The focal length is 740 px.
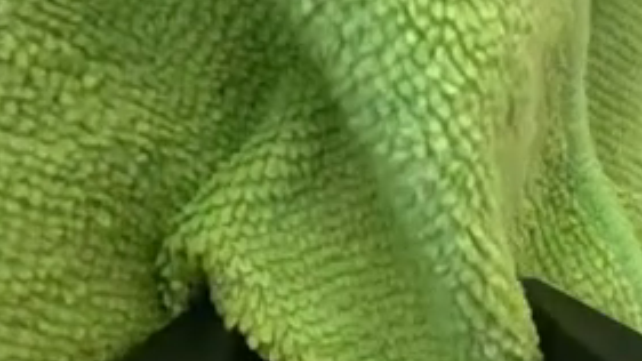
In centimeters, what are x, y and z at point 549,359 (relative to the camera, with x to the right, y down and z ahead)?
(2.8, 2.2, 8.9)

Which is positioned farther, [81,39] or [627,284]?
[627,284]

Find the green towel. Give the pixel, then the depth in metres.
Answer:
[357, 261], 0.090 metres

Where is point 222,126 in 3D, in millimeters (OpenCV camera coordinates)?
(-12, -7, 93)

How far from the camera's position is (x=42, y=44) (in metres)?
0.084

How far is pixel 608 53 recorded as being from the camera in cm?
12.1

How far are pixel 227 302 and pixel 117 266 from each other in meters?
0.016

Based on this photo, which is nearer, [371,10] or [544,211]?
[371,10]

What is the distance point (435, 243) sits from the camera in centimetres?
8.3

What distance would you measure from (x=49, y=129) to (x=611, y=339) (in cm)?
6.8

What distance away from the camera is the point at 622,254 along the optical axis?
0.113 meters

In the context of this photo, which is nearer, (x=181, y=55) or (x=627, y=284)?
(x=181, y=55)

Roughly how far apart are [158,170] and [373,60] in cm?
3.1

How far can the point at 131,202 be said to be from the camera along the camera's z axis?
9.1 cm

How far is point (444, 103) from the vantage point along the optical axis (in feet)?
0.261

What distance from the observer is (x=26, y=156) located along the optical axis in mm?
84

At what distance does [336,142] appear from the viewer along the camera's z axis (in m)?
0.089

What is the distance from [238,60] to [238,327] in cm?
3.2
